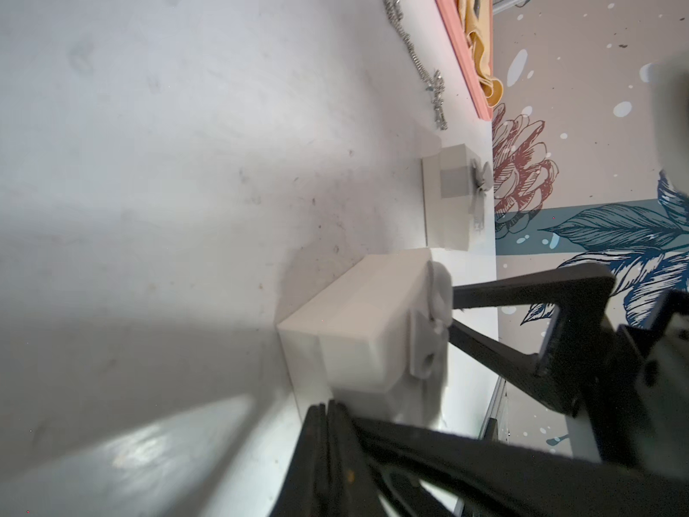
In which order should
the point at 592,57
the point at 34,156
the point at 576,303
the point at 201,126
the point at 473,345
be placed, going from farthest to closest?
1. the point at 592,57
2. the point at 473,345
3. the point at 576,303
4. the point at 201,126
5. the point at 34,156

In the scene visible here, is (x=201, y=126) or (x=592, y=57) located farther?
(x=592, y=57)

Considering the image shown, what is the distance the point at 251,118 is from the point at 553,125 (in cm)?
69.9

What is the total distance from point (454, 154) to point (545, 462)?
200 mm

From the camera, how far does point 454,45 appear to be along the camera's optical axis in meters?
0.330

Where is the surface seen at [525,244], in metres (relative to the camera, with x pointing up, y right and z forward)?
(0.028, 0.377, 0.638)

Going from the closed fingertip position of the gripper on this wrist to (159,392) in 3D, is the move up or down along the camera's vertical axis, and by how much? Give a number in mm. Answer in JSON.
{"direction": "up", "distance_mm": 17}

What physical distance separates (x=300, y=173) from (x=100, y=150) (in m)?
0.065

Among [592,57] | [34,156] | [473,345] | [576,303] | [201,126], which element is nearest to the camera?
[34,156]

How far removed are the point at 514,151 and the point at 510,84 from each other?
134 mm

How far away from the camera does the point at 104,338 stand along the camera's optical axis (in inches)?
2.38

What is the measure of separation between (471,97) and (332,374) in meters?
0.445

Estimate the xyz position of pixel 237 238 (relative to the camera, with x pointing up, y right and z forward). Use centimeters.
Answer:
(0.6, -3.4, 8.9)

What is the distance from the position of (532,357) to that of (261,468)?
138 mm

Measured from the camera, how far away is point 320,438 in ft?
0.257

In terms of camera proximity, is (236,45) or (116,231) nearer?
(116,231)

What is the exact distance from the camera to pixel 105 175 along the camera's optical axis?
0.196 feet

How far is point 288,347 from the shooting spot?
0.103 m

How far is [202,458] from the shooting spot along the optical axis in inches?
3.17

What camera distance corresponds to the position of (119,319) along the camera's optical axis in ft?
0.206

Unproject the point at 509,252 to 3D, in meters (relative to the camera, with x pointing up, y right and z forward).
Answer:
(0.014, 0.355, 0.656)

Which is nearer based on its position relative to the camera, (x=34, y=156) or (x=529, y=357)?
(x=34, y=156)

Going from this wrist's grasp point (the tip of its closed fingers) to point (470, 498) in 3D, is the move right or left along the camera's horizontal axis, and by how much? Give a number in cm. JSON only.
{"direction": "right", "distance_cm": 3.4}

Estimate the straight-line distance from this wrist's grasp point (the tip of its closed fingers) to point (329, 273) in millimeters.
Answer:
54

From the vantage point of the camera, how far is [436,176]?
234 millimetres

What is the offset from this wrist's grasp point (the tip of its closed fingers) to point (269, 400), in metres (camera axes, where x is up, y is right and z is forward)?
(0.002, -0.020, 0.005)

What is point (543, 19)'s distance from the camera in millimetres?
594
